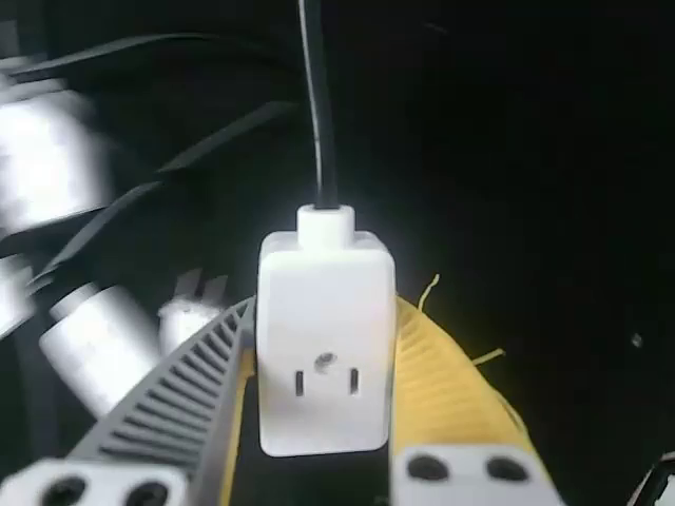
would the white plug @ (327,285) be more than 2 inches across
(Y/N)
N
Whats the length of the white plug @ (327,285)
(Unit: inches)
2
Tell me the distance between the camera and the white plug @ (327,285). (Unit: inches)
4
